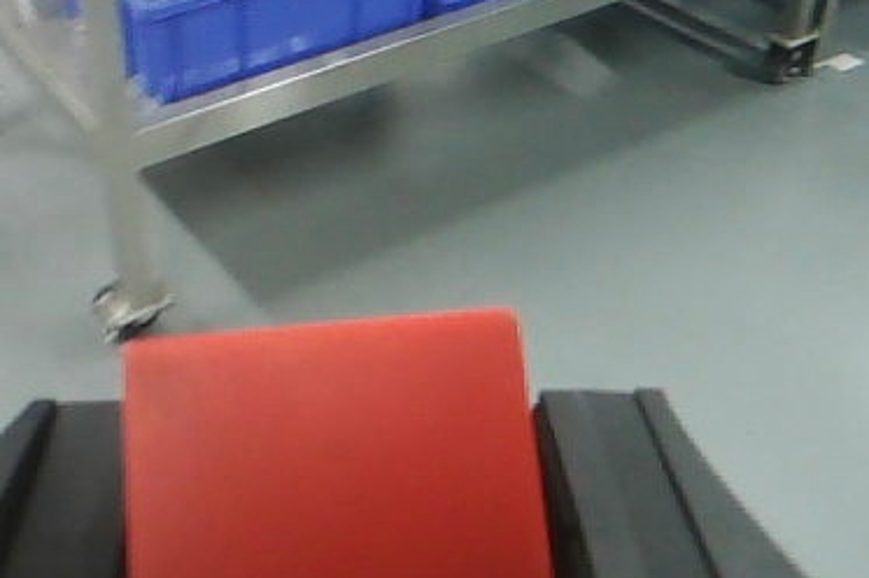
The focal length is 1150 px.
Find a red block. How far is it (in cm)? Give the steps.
Pixel: (338, 534)
Opposite edges: (129, 562), (545, 526)
Apparent span = sqrt((545 - 129)^2 + (562 - 526)^2) = 418 px
Real span ≈ 3.4 cm
Distance from the camera = focal length * real span / apparent span = 1150 * 3.4 / 418 = 9.4 cm
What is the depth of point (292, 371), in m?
0.10
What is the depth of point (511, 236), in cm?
188.6
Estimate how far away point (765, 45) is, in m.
2.36
